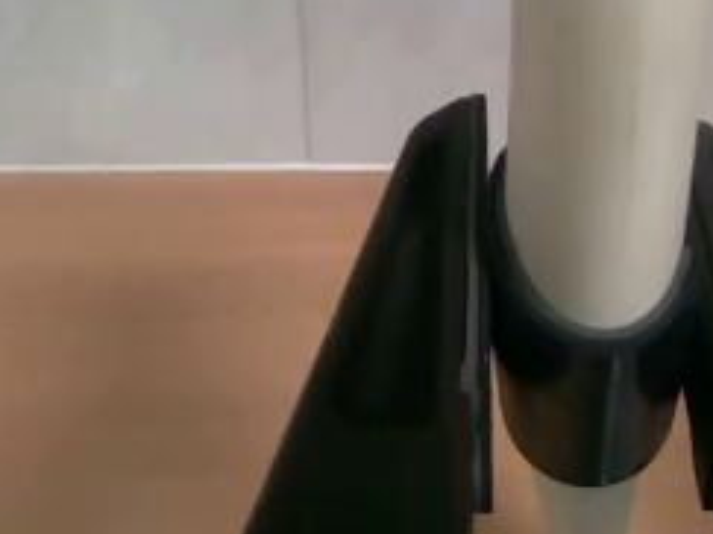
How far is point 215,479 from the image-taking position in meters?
0.537

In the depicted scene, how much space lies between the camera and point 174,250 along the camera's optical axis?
654 millimetres

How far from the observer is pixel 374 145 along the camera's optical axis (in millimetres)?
742

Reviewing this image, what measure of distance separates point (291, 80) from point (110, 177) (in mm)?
146

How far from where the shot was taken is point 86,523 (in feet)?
1.707

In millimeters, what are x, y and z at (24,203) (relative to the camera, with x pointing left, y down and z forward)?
(221, -44, 680)

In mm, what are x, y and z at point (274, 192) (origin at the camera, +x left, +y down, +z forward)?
(56, -55, 697)

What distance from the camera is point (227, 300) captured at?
62.5cm

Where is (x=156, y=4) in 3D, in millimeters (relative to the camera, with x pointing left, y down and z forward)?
(133, -179, 655)

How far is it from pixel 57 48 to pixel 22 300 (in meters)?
0.184

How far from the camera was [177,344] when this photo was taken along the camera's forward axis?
0.600m

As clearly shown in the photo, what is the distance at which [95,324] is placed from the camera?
24.00 inches

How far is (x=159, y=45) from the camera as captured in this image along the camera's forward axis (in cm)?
68.1

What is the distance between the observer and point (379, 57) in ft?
2.241
